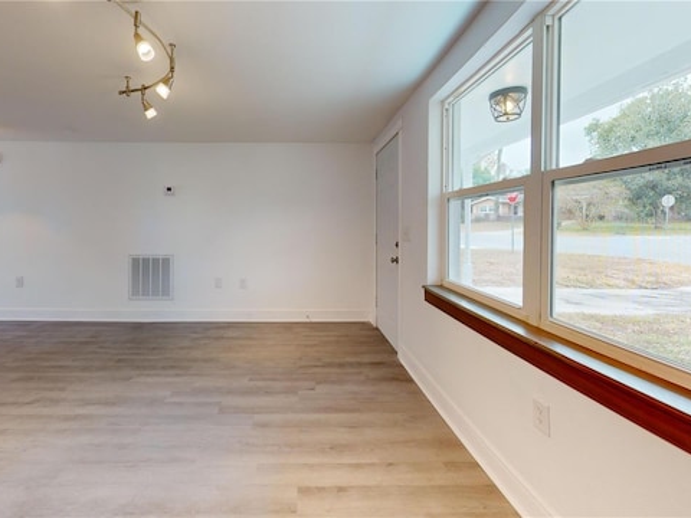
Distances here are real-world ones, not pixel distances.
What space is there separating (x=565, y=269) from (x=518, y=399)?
1.80 feet

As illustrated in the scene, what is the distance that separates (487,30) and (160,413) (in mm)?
2706

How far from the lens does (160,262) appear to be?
4.63 meters

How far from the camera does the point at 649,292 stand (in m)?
1.28

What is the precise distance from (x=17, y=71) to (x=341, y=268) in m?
3.55

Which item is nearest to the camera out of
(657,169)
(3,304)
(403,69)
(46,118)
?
(657,169)

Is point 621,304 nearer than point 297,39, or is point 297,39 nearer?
point 621,304

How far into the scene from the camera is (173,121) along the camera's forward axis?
3645mm

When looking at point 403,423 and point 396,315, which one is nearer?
point 403,423

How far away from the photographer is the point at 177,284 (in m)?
4.66

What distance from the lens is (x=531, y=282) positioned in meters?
1.73

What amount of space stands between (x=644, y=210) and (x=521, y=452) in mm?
1009

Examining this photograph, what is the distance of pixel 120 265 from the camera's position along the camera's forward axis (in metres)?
4.58

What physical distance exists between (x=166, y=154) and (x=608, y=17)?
442 centimetres

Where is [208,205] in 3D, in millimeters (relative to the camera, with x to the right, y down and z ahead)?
(-1708, -666, 4671)

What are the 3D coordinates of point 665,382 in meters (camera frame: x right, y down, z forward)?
(0.84, 0.33, 1.14)

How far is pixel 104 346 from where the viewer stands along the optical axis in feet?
11.7

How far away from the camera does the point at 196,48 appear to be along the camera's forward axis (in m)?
2.19

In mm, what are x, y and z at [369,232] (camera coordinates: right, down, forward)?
(264, -329, 4887)

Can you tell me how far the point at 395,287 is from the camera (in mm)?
3875

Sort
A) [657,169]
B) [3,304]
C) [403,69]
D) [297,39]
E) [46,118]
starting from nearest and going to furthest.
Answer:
[657,169], [297,39], [403,69], [46,118], [3,304]

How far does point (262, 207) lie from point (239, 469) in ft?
11.2

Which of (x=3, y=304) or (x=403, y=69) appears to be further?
(x=3, y=304)
